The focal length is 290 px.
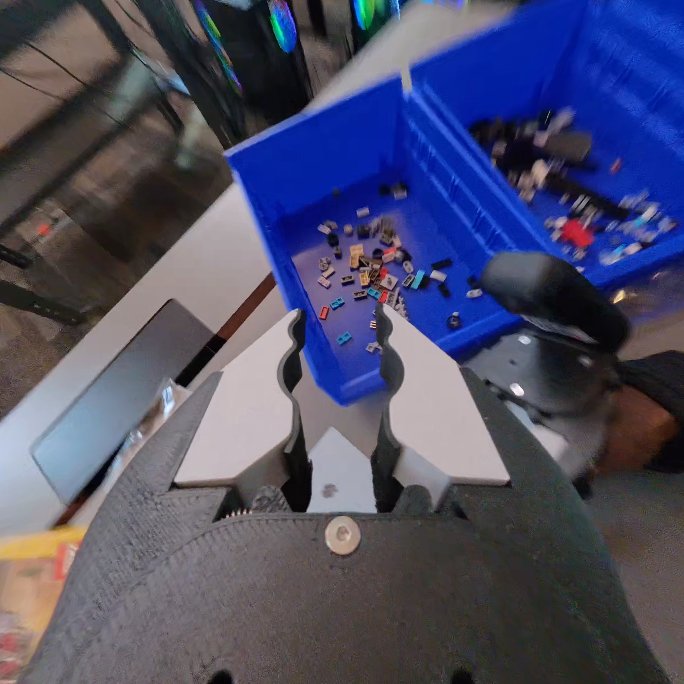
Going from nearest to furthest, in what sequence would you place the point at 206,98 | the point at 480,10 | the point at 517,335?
the point at 517,335, the point at 480,10, the point at 206,98

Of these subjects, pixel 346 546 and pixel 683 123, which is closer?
pixel 346 546

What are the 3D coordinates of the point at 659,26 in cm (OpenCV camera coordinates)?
(29.6, -29.4, 26.7)

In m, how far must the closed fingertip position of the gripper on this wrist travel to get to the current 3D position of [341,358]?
0.178

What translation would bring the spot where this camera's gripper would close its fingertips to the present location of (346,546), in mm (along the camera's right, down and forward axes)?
(1, 54, -99)

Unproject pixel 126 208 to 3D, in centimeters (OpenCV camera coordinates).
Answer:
(-120.1, -74.1, 159.8)

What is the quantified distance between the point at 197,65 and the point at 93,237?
3.388 ft

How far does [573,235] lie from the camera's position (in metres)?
0.315

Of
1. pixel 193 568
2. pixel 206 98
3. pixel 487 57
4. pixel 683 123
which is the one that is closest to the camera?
pixel 193 568

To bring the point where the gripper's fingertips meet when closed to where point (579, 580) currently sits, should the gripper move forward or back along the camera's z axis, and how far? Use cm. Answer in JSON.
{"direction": "back", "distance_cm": 10.4}

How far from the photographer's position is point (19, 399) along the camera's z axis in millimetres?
1320

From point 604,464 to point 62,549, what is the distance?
1.519ft

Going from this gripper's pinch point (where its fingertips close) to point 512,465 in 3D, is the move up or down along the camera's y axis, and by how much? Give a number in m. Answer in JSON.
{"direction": "down", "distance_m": 0.044}

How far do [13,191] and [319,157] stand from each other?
166.1cm

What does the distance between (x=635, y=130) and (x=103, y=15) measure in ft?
6.803

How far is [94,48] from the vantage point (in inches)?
60.57

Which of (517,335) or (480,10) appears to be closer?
(517,335)

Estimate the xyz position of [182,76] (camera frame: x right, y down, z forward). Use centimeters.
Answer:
(-65.2, -108.6, 117.3)

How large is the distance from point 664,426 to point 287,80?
6.274 ft

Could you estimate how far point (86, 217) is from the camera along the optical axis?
1.628 metres

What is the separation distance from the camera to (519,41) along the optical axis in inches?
12.74

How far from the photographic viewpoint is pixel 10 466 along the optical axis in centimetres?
35.7

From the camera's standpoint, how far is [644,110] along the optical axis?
11.75 inches

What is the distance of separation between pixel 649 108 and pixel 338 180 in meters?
0.335

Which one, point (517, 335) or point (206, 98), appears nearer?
point (517, 335)

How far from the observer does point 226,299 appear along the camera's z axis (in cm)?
38.0

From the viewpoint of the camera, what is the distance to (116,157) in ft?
5.760
